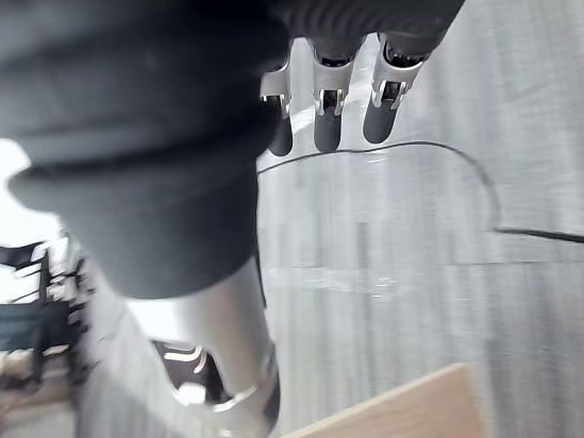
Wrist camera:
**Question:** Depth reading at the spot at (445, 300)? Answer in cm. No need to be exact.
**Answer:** The depth at the spot at (445, 300) is 65 cm.

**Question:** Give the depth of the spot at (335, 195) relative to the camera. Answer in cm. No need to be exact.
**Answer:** The spot at (335, 195) is at a depth of 91 cm.

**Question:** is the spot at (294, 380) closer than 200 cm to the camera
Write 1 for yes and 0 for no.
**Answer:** 1

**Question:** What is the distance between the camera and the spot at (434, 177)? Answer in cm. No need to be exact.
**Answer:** Seen from the camera, the spot at (434, 177) lies at a depth of 70 cm.

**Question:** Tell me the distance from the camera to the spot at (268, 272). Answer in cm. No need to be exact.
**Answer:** The spot at (268, 272) lies at roughly 112 cm from the camera.

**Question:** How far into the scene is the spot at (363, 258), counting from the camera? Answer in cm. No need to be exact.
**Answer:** The spot at (363, 258) has a depth from the camera of 81 cm.

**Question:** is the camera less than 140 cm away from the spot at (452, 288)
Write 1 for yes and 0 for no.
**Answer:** 1

